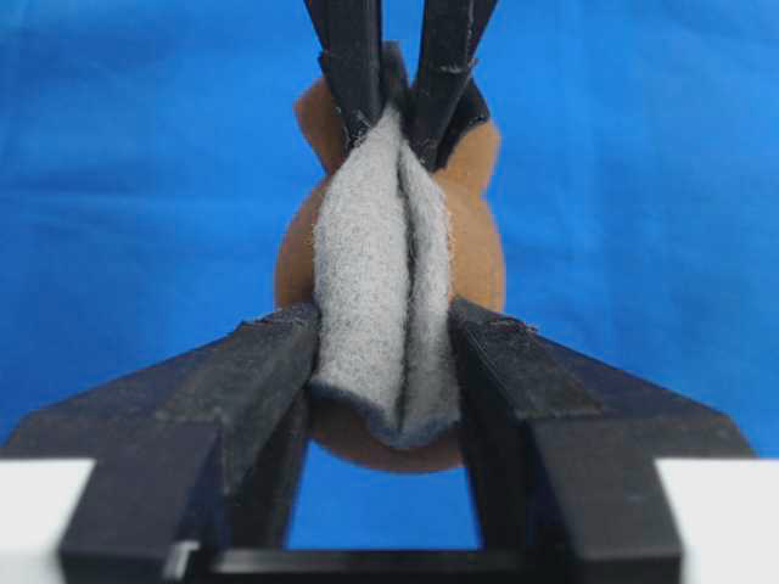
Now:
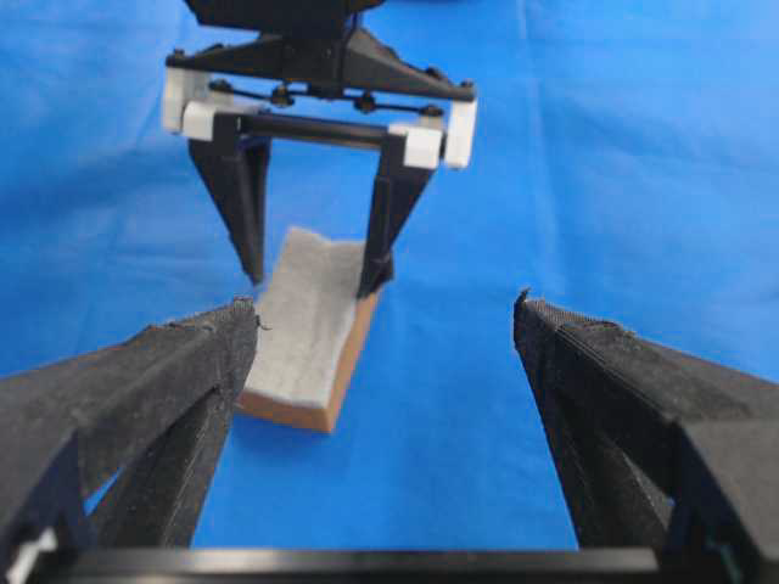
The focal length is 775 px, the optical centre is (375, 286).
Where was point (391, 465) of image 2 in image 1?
[375, 503]
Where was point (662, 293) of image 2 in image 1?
[727, 255]
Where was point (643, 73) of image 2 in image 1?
out of view
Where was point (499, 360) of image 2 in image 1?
hidden
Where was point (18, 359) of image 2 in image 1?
out of view
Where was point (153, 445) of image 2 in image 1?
on the gripper
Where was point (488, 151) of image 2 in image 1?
[508, 34]
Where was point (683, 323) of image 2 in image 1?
[751, 299]
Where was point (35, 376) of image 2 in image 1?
on the gripper
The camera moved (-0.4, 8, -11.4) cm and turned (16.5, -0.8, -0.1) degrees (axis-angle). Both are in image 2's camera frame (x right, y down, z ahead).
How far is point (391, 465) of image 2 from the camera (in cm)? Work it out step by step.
Same point in image 1: (375, 503)
Lens distortion: small
Without the rotation = (375, 503) rotated by (-16.5, 0.8, 0.1) degrees = (386, 773)
Shift in y = 773 − 465 = 308 px
Pixels from centre = 773 − 286 = 487 px
Depth = (focal length × move down − pixels from centre × move ahead) / shift = (775 × 8 − 487 × (-11.4)) / 308 = (6200 − (-5551.8)) / 308 = 11751.8 / 308 = 38.2 cm
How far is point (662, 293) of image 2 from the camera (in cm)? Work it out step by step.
Same point in image 1: (727, 255)
Lens distortion: small
Without the rotation = (727, 255) rotated by (-16.5, 0.8, 0.1) degrees = (751, 483)
Shift in y = 483 − 293 = 190 px
Pixels from centre = 483 − 286 = 197 px
Depth = (focal length × move down − pixels from centre × move ahead) / shift = (775 × 8 − 197 × (-11.4)) / 190 = (6200 − (-2245.8)) / 190 = 8445.8 / 190 = 44.5 cm
